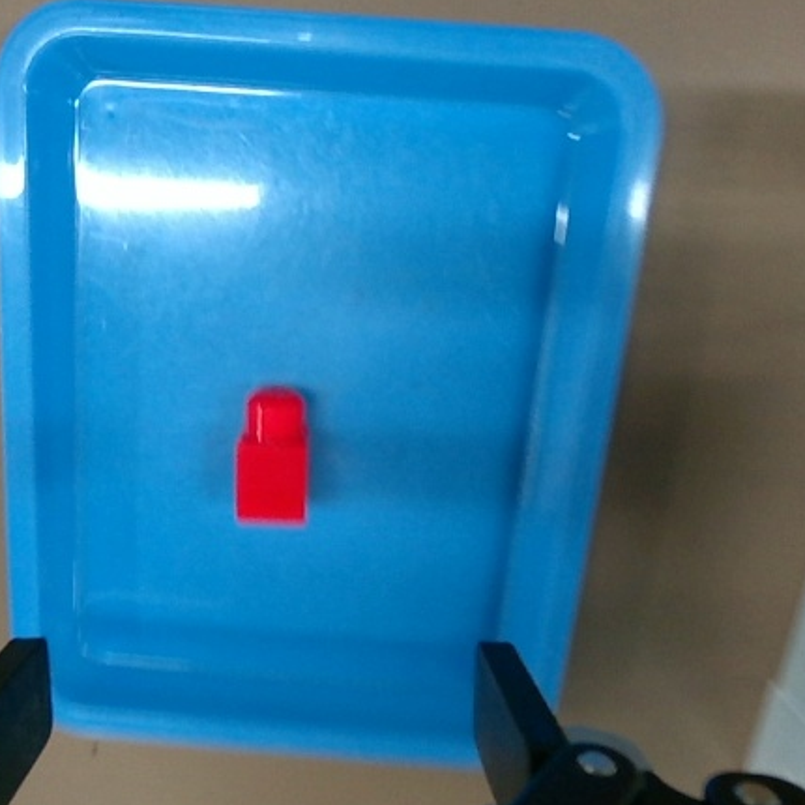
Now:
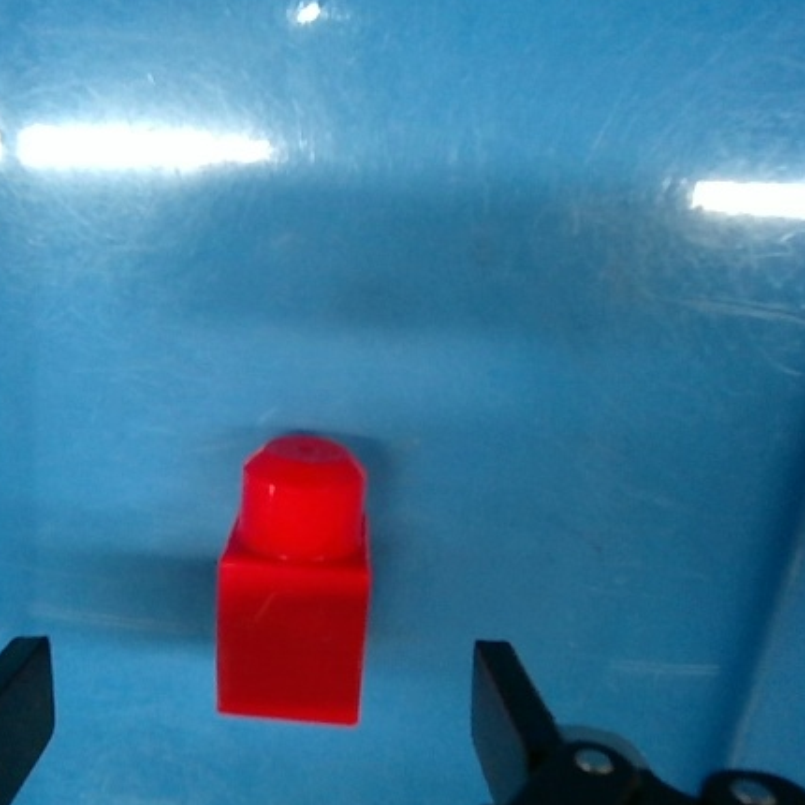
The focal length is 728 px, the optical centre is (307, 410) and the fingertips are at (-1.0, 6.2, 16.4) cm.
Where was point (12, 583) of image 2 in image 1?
[126, 473]
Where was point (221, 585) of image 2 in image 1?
[237, 458]
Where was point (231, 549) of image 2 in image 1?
[242, 441]
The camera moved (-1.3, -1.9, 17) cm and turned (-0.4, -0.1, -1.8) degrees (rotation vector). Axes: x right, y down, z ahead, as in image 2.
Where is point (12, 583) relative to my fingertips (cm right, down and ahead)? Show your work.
In image 1: (126, 473)
Lens distortion: small
Without the rotation = (126, 473) rotated by (0.4, 0.1, 1.8) degrees = (126, 462)
Parallax in y = 462 - 583 = -121 px
Pixels from centre = 462 - 410 = 52 px
Depth = (focal length · move down - pixels from centre · move ahead) / parallax = (728 · (-1.9) - 52 · 17) / (-121) = (-1383.2 - 884) / (-121) = -2267.2 / (-121) = 18.7 cm
Right of the camera = (x - centre x) · depth / focal length = (12 - 307) · 18.7 / 728 = -7.6 cm
Down from the camera = (y - centre y) · depth / focal length = (583 - 410) · 18.7 / 728 = 4.4 cm
From the fingertips = (right, down, depth) - fingertips = (-7.6, 4.4, 18.7) - (-1.0, 6.2, 16.4) = (-6.6, -1.8, 2.3) cm
Between the fingers? no
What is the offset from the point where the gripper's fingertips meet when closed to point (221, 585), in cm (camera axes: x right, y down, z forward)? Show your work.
In image 1: (237, 458)
Lens distortion: small
Without the rotation = (237, 458) rotated by (0.4, 0.1, 1.8) degrees = (237, 451)
Parallax in y = 451 - 585 = -134 px
Pixels from centre = 451 - 410 = 41 px
Depth = (focal length · move down - pixels from centre · move ahead) / parallax = (728 · (-1.9) - 41 · 17) / (-134) = (-1383.2 - 697) / (-134) = -2080.2 / (-134) = 15.5 cm
Right of the camera = (x - centre x) · depth / focal length = (221 - 307) · 15.5 / 728 = -1.8 cm
Down from the camera = (y - centre y) · depth / focal length = (585 - 410) · 15.5 / 728 = 3.7 cm
From the fingertips = (right, down, depth) - fingertips = (-1.8, 3.7, 15.5) - (-1.0, 6.2, 16.4) = (-0.8, -2.5, -0.9) cm
Between the fingers? no
